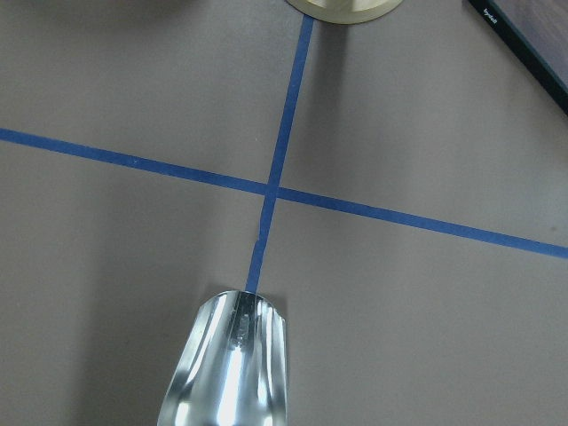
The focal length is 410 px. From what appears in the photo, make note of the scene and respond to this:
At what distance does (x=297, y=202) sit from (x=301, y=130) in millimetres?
64

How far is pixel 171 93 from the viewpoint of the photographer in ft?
1.155

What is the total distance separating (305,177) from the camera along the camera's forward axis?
358 millimetres

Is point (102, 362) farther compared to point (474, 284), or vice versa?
point (474, 284)

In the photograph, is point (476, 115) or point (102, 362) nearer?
point (102, 362)

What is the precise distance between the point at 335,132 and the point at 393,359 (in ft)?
0.675

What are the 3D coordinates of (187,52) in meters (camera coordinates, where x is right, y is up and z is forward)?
(-0.084, 0.137, 0.354)

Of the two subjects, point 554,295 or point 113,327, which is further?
point 554,295

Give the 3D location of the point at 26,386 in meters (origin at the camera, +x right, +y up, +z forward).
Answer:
(-0.214, -0.145, 0.338)

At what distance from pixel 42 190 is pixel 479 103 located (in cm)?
38.8

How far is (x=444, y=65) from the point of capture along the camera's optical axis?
0.369 meters

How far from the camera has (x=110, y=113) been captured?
0.348m

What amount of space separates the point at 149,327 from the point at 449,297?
26.2 cm

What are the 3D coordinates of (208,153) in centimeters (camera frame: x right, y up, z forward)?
(-6.6, 5.0, 35.3)

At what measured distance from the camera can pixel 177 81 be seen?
353 mm

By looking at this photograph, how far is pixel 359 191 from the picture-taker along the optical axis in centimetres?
36.1

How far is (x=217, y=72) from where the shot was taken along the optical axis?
13.99 inches

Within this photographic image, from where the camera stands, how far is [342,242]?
1.178 ft

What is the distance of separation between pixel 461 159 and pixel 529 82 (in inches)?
3.79

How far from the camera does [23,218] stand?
1.119ft

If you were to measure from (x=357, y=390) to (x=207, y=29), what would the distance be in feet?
1.112
